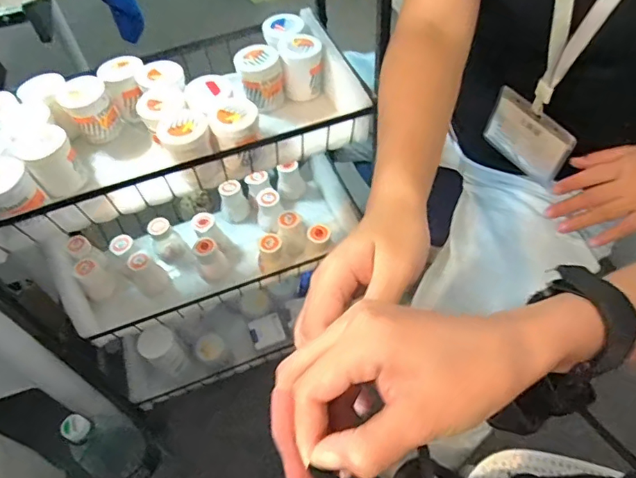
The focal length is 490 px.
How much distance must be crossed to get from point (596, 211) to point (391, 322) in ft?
1.328

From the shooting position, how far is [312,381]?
0.215m

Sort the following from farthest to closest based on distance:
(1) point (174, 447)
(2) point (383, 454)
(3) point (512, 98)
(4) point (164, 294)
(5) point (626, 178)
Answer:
(1) point (174, 447) → (4) point (164, 294) → (3) point (512, 98) → (5) point (626, 178) → (2) point (383, 454)

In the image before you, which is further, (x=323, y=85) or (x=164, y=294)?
(x=164, y=294)

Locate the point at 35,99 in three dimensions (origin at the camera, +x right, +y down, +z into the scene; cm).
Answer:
(-34.2, -16.9, 60.0)

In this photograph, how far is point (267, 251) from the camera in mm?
753

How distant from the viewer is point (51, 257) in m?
0.743

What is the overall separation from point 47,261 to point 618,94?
0.793 meters

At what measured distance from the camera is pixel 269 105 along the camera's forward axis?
0.657m

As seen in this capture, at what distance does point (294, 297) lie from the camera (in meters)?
1.008

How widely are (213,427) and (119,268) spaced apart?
41.1 cm

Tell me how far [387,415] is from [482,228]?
483mm

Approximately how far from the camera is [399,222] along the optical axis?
0.315 m

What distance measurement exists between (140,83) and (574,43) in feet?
1.575

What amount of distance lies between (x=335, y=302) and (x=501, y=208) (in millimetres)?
446

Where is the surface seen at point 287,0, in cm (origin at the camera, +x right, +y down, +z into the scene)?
(-11.6, -89.6, 185.9)

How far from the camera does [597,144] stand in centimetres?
61.9

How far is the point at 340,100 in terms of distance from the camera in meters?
0.622

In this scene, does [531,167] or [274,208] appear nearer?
[531,167]

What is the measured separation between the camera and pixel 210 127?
54.7 cm

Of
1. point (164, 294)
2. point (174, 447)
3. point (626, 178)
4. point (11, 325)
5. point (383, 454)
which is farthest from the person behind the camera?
point (174, 447)

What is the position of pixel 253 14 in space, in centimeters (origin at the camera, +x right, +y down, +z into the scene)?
(-25.8, -89.2, 196.4)
